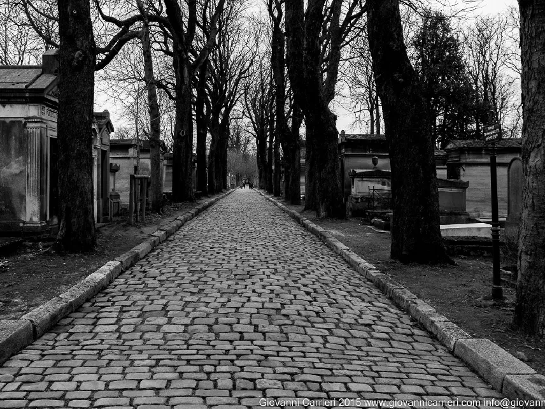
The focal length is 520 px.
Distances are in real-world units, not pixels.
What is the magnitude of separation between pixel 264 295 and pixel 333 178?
989 cm

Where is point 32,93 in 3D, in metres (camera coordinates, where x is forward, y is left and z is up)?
(10.15, 4.80, 2.21)

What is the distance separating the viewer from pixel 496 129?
233 inches

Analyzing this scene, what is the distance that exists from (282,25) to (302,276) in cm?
2034

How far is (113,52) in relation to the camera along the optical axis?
1063 cm

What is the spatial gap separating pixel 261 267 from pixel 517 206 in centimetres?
507

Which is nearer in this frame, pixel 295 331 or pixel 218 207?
pixel 295 331

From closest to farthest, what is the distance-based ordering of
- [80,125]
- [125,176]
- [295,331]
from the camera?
[295,331]
[80,125]
[125,176]

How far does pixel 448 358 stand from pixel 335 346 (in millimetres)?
931

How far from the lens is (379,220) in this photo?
1378 cm

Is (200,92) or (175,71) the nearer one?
(175,71)

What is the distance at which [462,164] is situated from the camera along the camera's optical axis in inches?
823

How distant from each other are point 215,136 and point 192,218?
1921 centimetres

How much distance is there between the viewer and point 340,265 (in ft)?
29.1

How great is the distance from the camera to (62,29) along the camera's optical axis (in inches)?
346

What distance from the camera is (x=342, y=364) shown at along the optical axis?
4.12 m

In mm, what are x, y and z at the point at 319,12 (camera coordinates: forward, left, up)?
(15706, -1409, 5750)

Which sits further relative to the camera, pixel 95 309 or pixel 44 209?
pixel 44 209

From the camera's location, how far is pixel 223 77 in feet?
102

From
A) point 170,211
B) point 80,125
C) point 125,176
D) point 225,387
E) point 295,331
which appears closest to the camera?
point 225,387

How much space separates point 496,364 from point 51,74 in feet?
34.6

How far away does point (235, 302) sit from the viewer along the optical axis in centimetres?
587

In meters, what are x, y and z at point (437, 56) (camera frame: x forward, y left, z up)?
(33.24, -10.29, 9.25)
